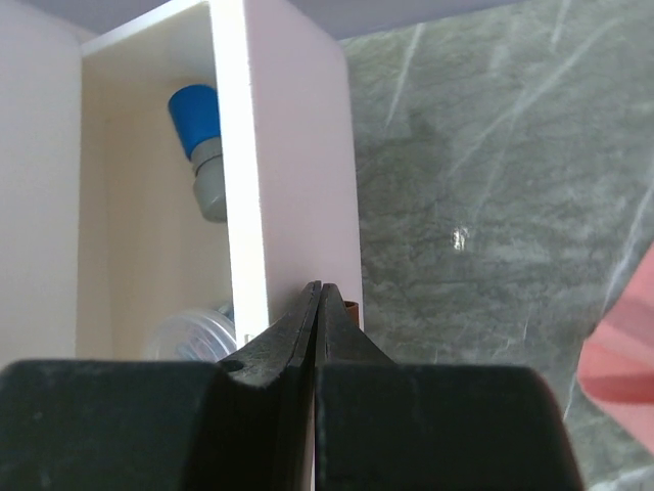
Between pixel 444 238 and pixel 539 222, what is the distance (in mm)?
54

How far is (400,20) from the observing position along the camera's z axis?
0.838ft

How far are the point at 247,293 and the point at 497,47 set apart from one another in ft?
0.665

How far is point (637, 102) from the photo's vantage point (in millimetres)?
201

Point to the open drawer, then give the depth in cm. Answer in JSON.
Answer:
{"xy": [291, 164], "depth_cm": 15.0}

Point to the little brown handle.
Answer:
(352, 309)

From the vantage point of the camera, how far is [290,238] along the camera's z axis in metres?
0.146

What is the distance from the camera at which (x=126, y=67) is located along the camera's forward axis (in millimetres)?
202

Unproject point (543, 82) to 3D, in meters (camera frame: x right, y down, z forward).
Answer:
(0.115, -0.089, 0.220)

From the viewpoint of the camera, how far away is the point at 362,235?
276 millimetres

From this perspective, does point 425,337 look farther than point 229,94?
Yes

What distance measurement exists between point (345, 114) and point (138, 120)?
0.421 ft

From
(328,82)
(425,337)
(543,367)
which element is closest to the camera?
(328,82)

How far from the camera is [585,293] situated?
215mm

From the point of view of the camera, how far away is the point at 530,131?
0.734 ft

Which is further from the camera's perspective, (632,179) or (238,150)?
(632,179)

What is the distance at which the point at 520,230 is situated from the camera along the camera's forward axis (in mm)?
228

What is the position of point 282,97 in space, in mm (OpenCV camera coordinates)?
(-19, -54, 148)

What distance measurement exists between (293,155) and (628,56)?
0.183 meters

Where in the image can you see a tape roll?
(193, 333)
